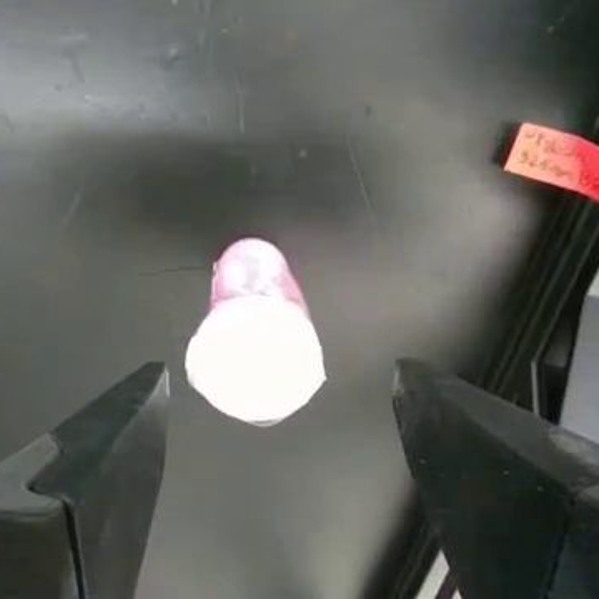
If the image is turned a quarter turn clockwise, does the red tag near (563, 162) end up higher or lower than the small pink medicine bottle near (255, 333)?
Lower

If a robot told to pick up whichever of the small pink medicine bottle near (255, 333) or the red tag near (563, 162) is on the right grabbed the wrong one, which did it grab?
The small pink medicine bottle

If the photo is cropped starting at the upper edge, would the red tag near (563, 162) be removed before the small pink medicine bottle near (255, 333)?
Yes

